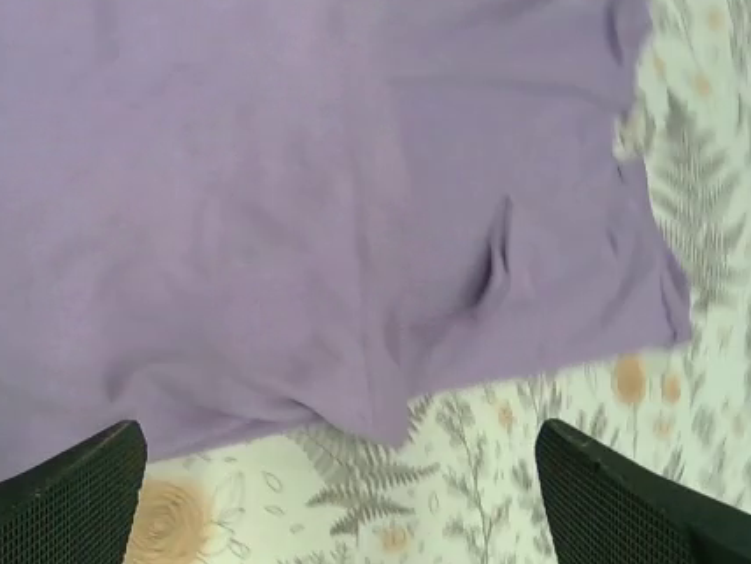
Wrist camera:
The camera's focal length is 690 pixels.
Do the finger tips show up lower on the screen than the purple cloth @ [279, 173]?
yes

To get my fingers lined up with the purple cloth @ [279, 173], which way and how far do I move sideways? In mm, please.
left: 32 mm

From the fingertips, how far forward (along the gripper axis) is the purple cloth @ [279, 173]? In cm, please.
approximately 20.7 cm

